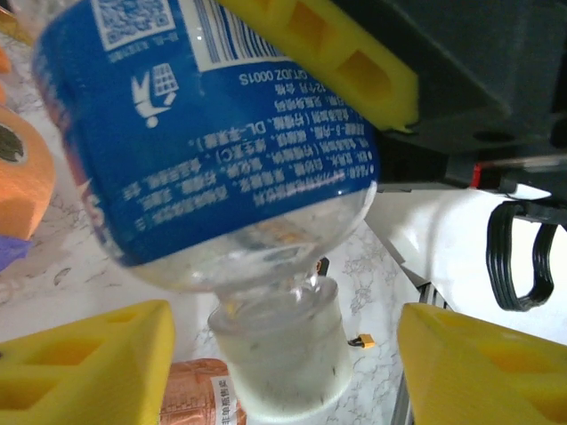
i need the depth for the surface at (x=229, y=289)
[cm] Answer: 6.8 cm
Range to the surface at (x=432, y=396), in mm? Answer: 74 mm
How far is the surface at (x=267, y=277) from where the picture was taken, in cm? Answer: 6.7 cm
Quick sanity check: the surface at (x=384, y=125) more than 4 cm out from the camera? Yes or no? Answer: yes
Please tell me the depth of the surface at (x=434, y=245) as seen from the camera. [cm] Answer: 60.0 cm
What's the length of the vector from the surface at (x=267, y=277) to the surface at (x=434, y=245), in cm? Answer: 59.6 cm
